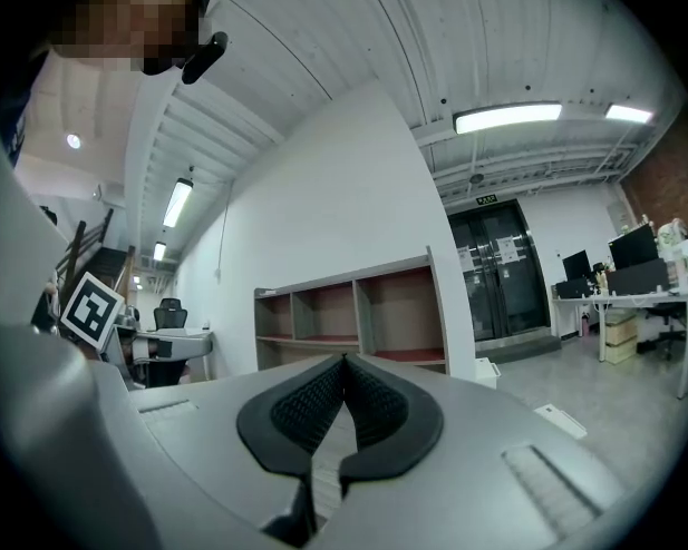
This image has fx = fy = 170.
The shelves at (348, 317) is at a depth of 0.68 meters.
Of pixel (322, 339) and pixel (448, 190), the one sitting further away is pixel (448, 190).
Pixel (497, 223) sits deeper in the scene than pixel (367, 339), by 1.85 meters.
